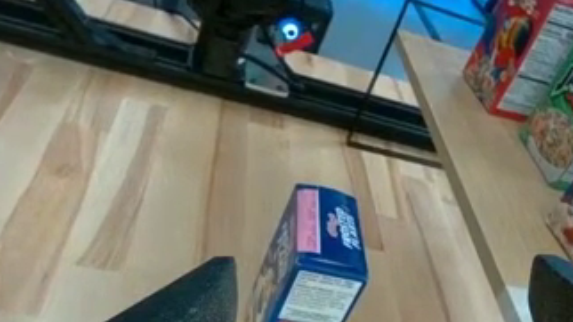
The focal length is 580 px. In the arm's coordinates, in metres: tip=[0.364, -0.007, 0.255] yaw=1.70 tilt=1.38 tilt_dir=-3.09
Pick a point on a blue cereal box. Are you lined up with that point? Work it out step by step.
Blue cereal box: at (314, 271)
Where the gripper would land if lowered vertically: below the image
Error right in the image ~ 0.020 m
Error up in the image ~ 0.160 m
Image right, in the arm's axes = (cos(yaw), sin(yaw)) = (cos(1.70), sin(1.70)) = (-0.129, 0.992)
Image up, in the arm's axes = (-sin(yaw), cos(yaw)) = (-0.992, -0.129)
Move = error right * image right + error up * image up = 0.020 * (-0.129, 0.992) + 0.160 * (-0.992, -0.129) = (-0.161, -0.001) m
Goal = tip + move = (0.364, -0.007) + (-0.161, -0.001) = (0.203, -0.008) m
Length of the move = sqrt((-0.161)**2 + (-0.001)**2) = 0.161 m
Lined up (within 0.02 m)? 0.161 >= 0.02, so no
